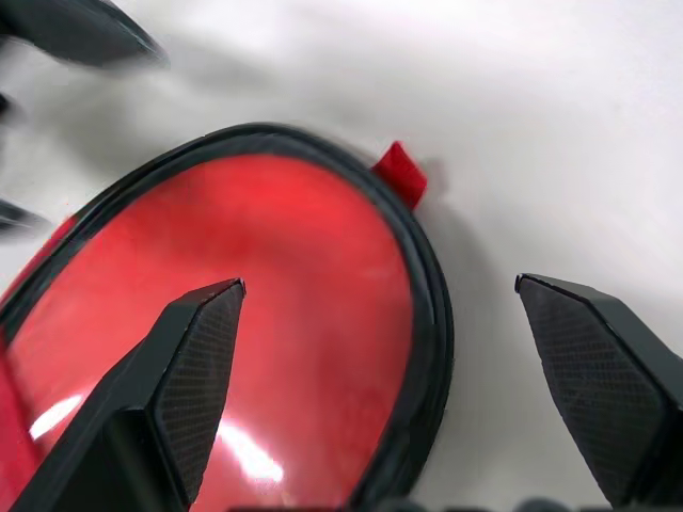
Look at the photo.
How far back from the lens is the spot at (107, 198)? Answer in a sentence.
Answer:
In camera coordinates, the spot at (107, 198) has a depth of 0.216 m.
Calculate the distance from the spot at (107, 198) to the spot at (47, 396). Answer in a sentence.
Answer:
The estimated distance from the spot at (47, 396) to the spot at (107, 198) is 0.098 m.
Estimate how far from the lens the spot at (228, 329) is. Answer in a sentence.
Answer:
Measured from the camera, the spot at (228, 329) is 0.092 m away.
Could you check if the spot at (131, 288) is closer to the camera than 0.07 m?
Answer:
no
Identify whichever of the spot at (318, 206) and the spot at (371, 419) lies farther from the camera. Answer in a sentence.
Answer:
Of the spot at (318, 206) and the spot at (371, 419), the one sitting further away is the spot at (318, 206).
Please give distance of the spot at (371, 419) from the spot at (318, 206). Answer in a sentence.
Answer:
The estimated distance from the spot at (318, 206) to the spot at (371, 419) is 0.086 m.
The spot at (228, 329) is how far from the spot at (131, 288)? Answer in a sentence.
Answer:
Between the spot at (131, 288) and the spot at (228, 329), the distance is 0.108 m.
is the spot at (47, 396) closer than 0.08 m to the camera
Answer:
no
